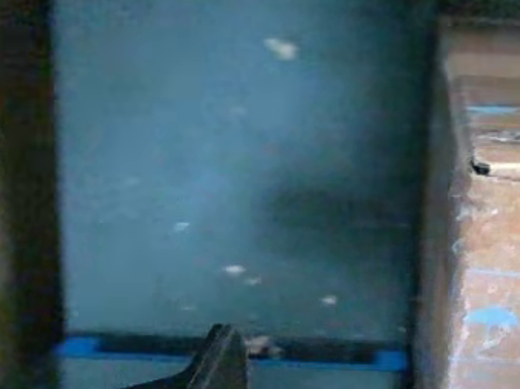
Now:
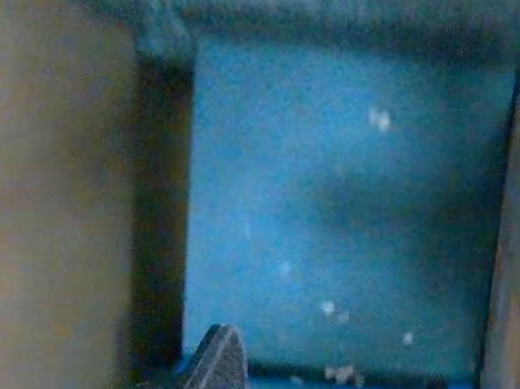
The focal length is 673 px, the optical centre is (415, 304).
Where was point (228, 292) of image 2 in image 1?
[117, 256]
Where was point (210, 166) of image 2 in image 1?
[84, 111]
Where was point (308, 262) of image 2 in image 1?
[209, 219]
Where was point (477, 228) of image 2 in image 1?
[400, 173]
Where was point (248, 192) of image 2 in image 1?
[132, 141]
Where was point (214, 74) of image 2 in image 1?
[83, 4]
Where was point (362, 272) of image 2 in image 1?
[272, 229]
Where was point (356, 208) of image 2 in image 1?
[260, 155]
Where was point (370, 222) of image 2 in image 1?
[277, 170]
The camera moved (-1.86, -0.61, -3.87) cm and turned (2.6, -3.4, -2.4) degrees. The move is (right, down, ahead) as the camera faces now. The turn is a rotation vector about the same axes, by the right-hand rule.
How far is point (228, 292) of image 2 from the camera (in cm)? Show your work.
Match in image 1: (117, 256)
Lens distortion: small
With the camera's turn undone = (117, 256) rotated by (-2.6, 3.4, 2.4) degrees = (166, 276)
Disparity in x = 166 - 228 = -62 px
Pixels from centre = 166 - 415 = -249 px
Depth = (focal length * move right - pixels from centre * move ahead) / disparity = (673 * (-1.86) - (-249) * (-3.87)) / (-62) = (-1251.78 - 963.63) / (-62) = -2215.41 / (-62) = 35.7 cm
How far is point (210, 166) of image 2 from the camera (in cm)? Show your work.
Match in image 1: (84, 111)
Lens distortion: small
With the camera's turn undone = (84, 111) rotated by (-2.6, 3.4, 2.4) degrees = (143, 136)
Disparity in x = 143 - 210 = -67 px
Pixels from centre = 143 - 415 = -272 px
Depth = (focal length * move right - pixels from centre * move ahead) / disparity = (673 * (-1.86) - (-272) * (-3.87)) / (-67) = (-1251.78 - 1052.64) / (-67) = -2304.42 / (-67) = 34.4 cm
